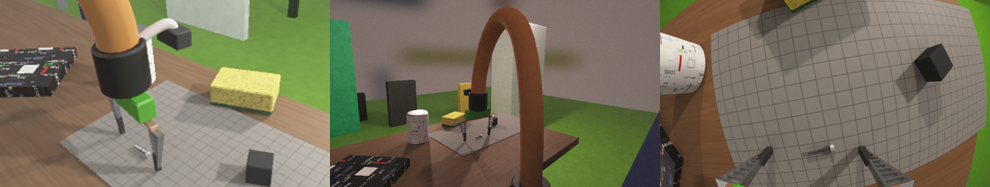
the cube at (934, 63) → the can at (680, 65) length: 28.4 centimeters
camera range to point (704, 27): 15.1 centimeters
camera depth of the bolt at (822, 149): 15.3 centimeters
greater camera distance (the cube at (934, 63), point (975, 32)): point (975, 32)
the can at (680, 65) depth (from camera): 10.4 centimeters
